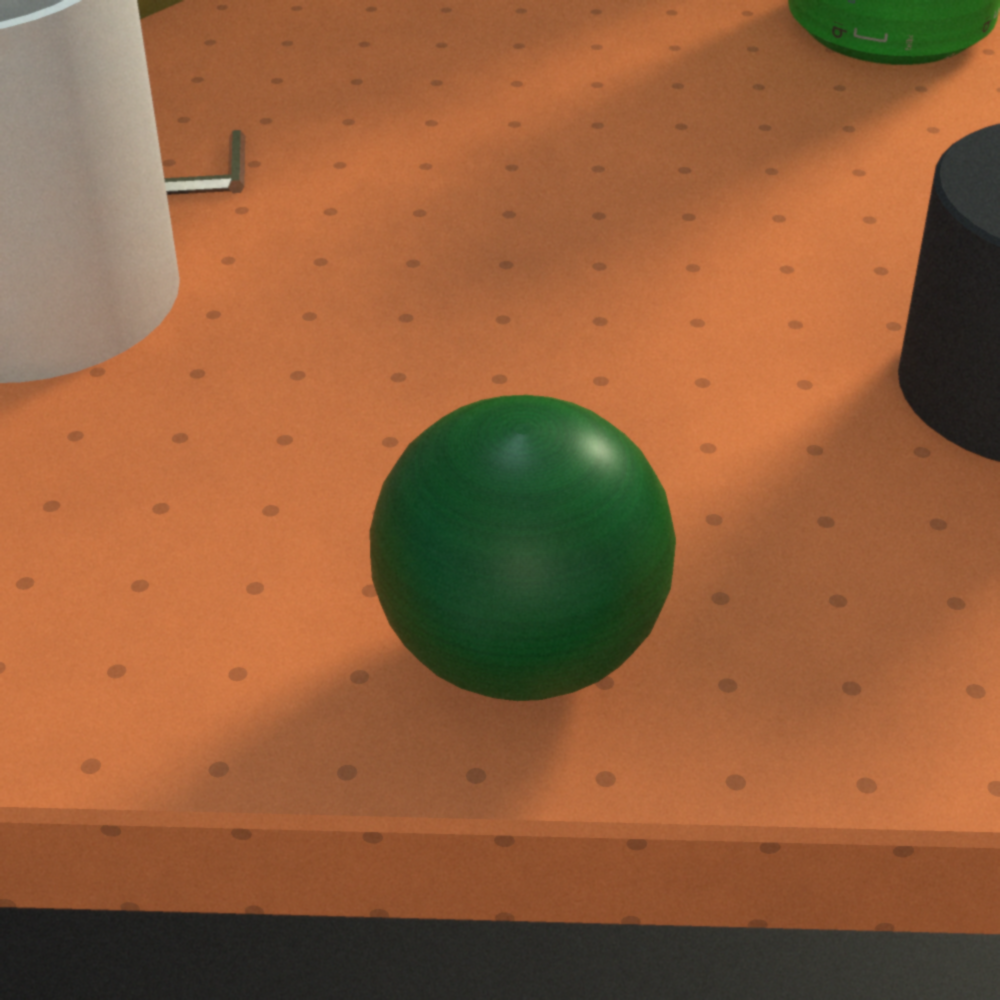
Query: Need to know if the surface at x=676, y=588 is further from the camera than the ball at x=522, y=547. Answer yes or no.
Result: yes
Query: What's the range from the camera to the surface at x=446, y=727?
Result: About 0.328m from the camera.
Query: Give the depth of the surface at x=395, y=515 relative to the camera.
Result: Roughly 0.307m.
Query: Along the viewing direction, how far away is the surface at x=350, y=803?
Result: 0.314m.
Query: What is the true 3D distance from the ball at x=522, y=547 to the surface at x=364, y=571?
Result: I'd say 0.072m.
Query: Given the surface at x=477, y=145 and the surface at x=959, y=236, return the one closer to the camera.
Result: The surface at x=959, y=236, I think.
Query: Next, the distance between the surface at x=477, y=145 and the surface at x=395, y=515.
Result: 0.208m
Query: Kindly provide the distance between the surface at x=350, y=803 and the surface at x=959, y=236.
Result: 0.171m or so.
